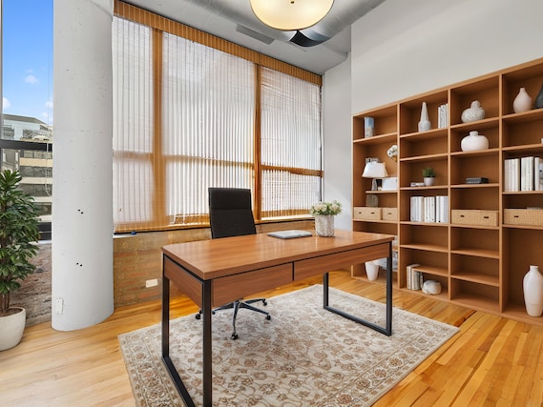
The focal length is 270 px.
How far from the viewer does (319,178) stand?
5.03 metres

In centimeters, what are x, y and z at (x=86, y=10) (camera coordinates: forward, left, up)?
(238, 165, 171)

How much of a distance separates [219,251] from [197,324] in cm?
108

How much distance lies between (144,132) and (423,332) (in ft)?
11.3

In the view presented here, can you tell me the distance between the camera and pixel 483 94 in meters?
2.99

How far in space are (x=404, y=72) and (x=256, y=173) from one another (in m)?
2.31

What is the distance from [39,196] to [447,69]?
4457 mm

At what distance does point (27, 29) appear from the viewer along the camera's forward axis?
8.47ft

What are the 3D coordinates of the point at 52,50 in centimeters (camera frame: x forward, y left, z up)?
(236, 193, 135)

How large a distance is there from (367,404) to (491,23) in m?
3.51

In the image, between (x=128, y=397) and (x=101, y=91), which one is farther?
(x=101, y=91)

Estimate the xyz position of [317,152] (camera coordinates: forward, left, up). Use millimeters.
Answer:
(4970, -820, 913)

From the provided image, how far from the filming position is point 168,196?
3318 mm

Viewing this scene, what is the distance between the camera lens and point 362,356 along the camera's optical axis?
195 centimetres

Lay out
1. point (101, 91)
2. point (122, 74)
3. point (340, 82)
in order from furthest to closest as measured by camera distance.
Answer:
point (340, 82) → point (122, 74) → point (101, 91)

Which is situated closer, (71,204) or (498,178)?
(71,204)

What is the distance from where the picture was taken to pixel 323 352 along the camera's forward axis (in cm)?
201

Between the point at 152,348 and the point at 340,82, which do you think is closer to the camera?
the point at 152,348

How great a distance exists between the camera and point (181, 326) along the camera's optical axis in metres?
2.40

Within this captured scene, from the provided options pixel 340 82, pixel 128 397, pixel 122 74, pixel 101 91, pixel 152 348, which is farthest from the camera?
pixel 340 82

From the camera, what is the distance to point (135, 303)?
2930mm

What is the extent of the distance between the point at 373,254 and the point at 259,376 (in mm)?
1219

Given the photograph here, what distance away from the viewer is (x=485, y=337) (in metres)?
2.22
